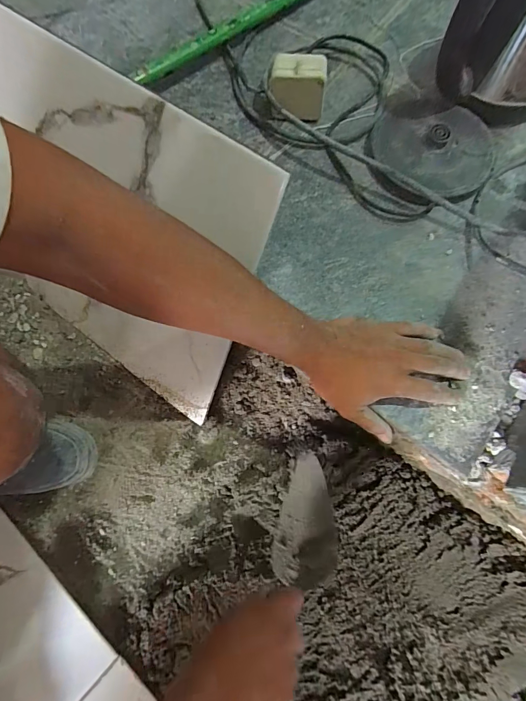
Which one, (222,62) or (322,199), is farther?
(222,62)

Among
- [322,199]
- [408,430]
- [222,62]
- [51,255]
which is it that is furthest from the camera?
[222,62]

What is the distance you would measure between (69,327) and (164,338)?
0.221 metres

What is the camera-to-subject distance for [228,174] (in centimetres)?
30.0

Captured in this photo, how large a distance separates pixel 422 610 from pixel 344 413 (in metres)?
0.329

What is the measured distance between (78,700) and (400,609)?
16.45 inches

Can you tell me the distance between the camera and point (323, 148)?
448 millimetres

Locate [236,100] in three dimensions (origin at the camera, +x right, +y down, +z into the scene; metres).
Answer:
(-0.035, -0.332, 0.467)

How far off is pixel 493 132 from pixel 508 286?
8.67 inches

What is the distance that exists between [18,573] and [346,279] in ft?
1.884

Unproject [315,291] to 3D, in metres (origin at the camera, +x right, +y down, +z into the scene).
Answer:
(0.059, -0.066, 0.397)

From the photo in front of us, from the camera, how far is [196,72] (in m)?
0.486

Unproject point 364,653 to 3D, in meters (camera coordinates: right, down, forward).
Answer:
(0.129, 0.387, 0.450)

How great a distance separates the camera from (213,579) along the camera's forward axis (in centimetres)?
47.1

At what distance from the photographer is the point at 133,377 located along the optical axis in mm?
586

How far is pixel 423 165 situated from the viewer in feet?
1.397

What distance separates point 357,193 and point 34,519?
2.053 ft

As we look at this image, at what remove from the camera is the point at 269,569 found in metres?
0.475

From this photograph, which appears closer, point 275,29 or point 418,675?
point 418,675

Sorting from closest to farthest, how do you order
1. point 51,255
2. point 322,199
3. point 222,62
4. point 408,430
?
1. point 51,255
2. point 408,430
3. point 322,199
4. point 222,62

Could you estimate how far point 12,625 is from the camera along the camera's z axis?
45.8 cm

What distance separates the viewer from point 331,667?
17.50 inches
